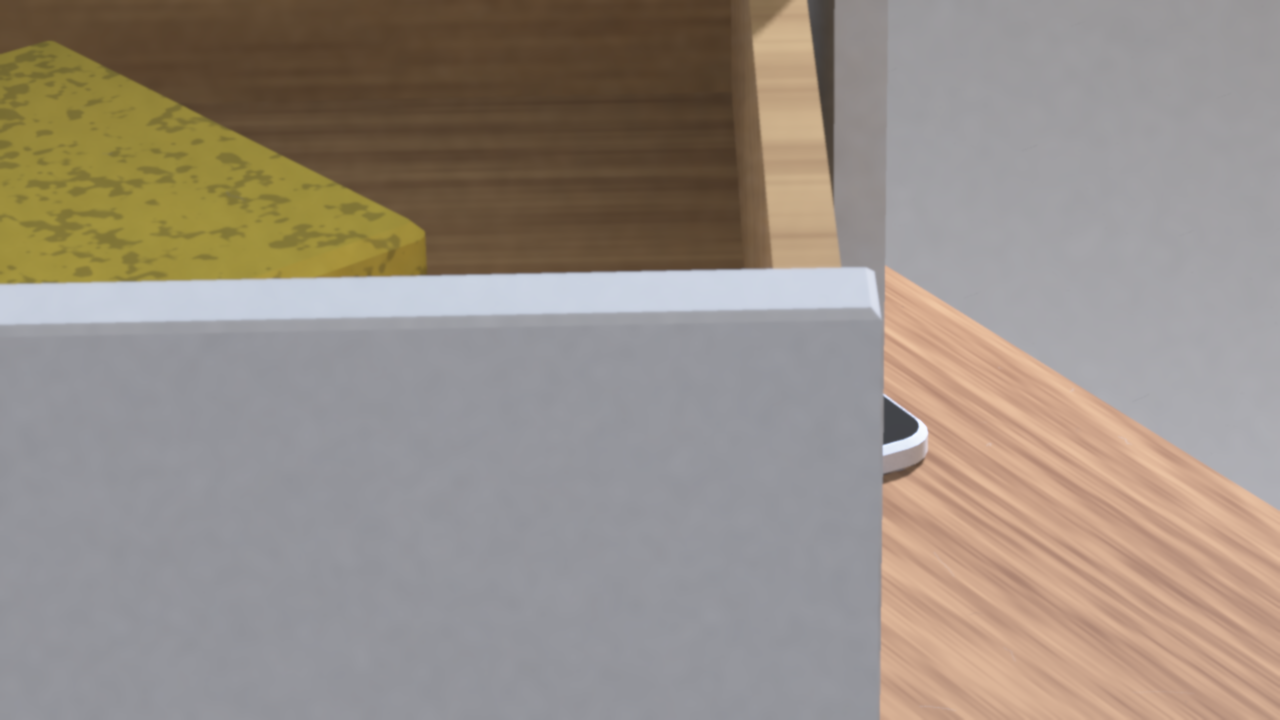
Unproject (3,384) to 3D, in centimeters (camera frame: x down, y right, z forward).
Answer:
(0.3, -6.8, 37.9)

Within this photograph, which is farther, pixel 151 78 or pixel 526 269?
pixel 151 78

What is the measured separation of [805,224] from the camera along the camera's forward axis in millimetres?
429

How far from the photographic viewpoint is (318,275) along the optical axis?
485mm

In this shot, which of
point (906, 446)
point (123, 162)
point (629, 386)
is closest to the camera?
point (629, 386)

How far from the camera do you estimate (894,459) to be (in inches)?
34.33

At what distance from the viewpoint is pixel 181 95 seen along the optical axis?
2.038ft

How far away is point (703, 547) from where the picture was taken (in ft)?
1.275

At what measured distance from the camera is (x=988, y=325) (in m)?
2.512

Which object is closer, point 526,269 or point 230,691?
point 230,691

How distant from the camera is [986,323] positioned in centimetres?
251.5

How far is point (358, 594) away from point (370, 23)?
240 millimetres

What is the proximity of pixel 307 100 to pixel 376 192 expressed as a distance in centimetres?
4.3

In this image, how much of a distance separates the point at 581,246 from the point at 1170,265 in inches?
81.45

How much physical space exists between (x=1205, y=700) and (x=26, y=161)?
0.353 m

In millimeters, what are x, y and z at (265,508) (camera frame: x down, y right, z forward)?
(16, -41, 386)

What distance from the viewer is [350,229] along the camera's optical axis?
0.493m

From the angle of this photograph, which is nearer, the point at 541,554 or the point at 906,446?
the point at 541,554

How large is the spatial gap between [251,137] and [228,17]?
23mm

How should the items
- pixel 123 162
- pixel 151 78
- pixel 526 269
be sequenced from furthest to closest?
pixel 151 78
pixel 526 269
pixel 123 162

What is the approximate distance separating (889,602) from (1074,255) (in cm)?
181.8

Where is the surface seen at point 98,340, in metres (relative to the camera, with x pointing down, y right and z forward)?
(-0.002, -0.057, 0.377)

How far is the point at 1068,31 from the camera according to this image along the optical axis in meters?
3.016
